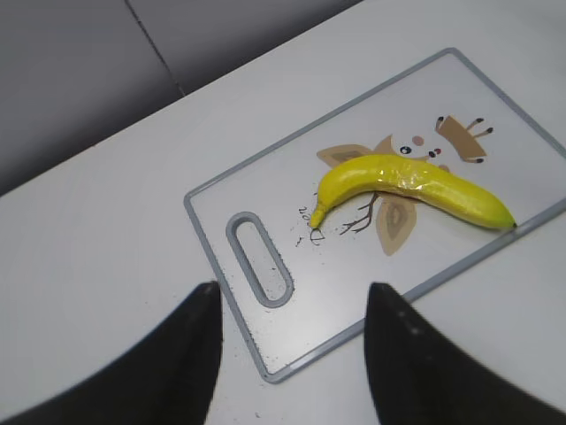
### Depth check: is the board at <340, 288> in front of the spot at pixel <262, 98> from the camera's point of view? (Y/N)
Y

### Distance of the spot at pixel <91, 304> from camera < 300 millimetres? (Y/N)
N

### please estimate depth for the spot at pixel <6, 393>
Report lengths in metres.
0.48 metres

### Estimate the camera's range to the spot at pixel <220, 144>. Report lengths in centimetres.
54 centimetres

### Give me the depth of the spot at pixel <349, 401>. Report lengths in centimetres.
39 centimetres

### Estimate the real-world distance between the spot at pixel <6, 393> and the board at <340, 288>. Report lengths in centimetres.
39 centimetres

